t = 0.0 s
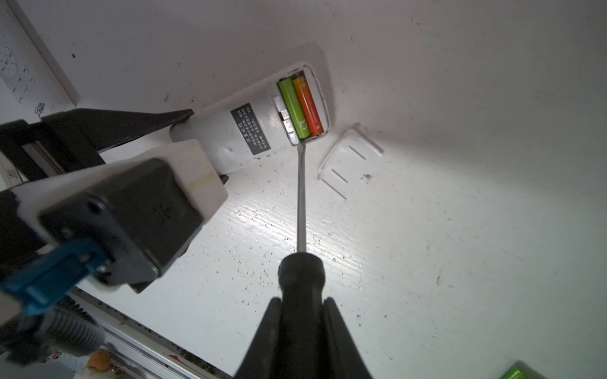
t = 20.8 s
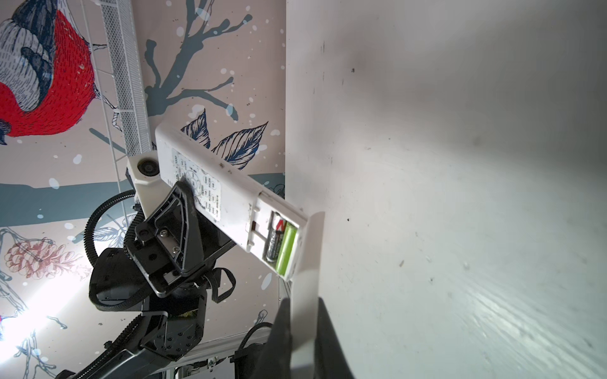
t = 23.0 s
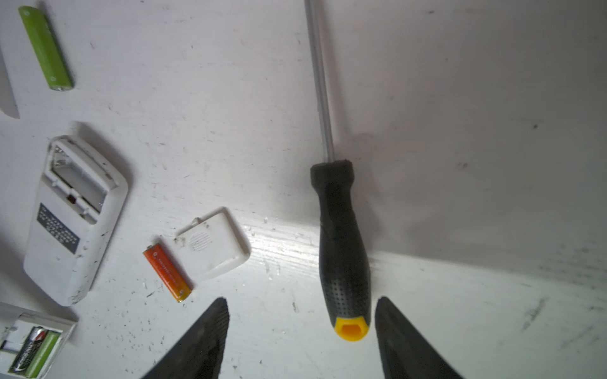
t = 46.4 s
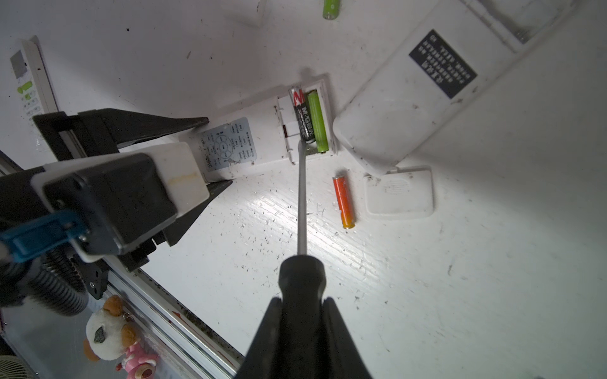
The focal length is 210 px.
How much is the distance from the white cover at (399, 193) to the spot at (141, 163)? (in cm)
15.8 cm.

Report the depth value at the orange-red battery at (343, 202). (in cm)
17.5 cm.

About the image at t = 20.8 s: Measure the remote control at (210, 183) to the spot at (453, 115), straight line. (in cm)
16.7 cm.

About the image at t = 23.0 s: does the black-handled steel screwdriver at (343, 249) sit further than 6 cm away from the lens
Yes.

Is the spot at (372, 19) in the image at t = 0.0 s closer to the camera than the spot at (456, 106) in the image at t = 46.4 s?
No.

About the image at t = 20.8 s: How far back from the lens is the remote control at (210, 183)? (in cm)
15.5 cm.

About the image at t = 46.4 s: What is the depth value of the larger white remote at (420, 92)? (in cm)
13.4 cm.

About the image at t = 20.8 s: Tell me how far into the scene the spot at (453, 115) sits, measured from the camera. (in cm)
13.3 cm.

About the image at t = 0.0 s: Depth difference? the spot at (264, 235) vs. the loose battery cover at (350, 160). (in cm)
3.7 cm.

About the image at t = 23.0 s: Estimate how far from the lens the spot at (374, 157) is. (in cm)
10.7 cm.

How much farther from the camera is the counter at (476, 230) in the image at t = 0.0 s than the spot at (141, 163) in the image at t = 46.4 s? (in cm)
8.3 cm.

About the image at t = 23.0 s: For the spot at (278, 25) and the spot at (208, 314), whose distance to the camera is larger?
The spot at (278, 25).

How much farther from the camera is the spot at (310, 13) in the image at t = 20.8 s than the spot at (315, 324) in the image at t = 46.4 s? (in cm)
28.0 cm.

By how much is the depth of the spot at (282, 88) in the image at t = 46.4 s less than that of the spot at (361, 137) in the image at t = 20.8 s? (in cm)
4.6 cm.

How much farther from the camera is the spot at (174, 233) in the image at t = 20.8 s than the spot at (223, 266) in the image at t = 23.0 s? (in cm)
6.7 cm.

